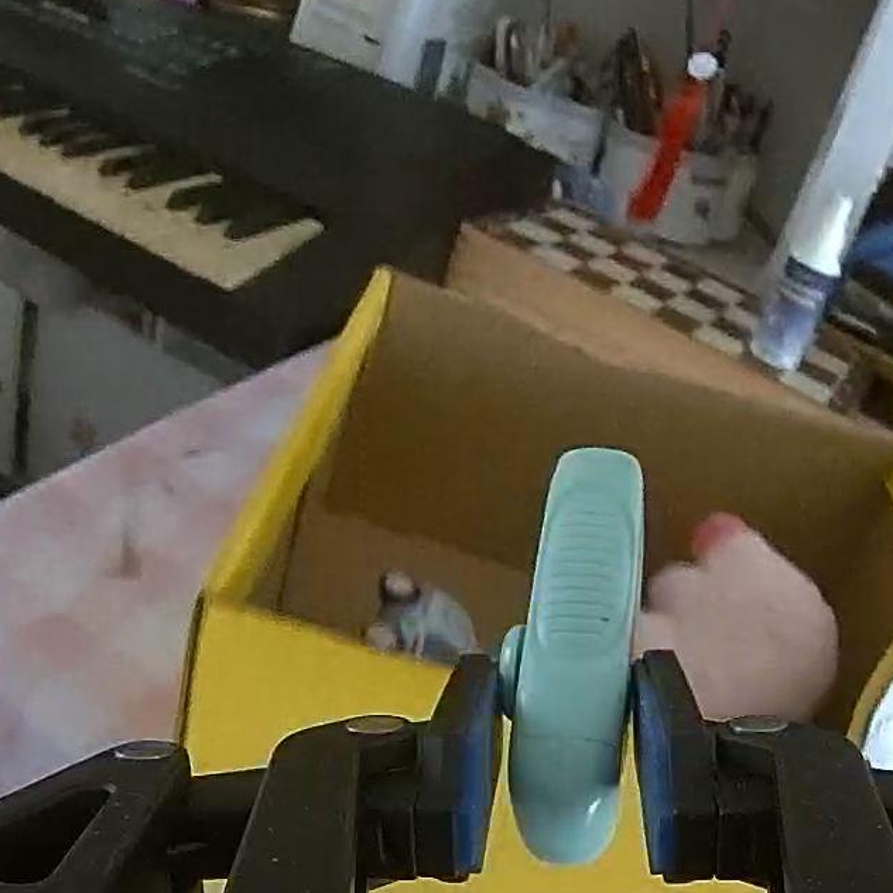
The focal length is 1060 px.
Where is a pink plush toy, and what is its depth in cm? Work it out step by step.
Pixel: (741, 619)
Edge pixels: (668, 566), (822, 704)
Size in pixels = √((822 - 668)² + (704 - 566)²) = 207 px
True size ≈ 7.9 cm
Depth = focal length · true size / size in pixels = 1060 · 7.9 / 207 = 40.5 cm
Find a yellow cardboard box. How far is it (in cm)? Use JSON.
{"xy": [434, 427], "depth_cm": 44.1}
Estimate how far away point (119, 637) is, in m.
0.355
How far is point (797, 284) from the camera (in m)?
0.648
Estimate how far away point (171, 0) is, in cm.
93.1
